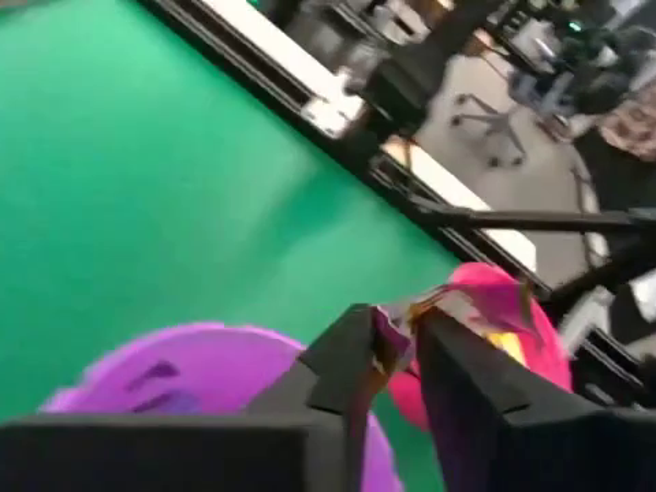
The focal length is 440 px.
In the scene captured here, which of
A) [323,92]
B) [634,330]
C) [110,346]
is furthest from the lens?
[634,330]

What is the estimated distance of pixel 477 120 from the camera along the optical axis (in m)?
3.278

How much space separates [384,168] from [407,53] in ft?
0.521

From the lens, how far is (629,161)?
11.925 ft

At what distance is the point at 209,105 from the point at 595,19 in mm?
1639

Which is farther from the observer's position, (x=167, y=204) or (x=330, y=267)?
(x=330, y=267)

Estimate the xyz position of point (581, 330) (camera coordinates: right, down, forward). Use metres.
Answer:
(0.346, 0.115, 0.577)

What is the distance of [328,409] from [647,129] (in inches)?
177.12

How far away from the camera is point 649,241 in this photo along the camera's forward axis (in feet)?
1.751

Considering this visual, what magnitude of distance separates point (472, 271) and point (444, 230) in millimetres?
202

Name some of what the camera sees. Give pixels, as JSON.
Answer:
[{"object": "packet", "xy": [387, 340]}]

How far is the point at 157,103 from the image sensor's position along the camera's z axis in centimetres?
47.9

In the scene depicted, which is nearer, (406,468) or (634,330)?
(406,468)

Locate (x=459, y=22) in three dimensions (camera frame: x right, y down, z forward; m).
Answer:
(0.143, -0.242, 0.469)

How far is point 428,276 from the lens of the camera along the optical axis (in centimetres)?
55.9

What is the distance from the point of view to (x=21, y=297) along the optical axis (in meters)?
0.316

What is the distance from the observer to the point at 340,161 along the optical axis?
589 millimetres

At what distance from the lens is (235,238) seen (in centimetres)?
43.7
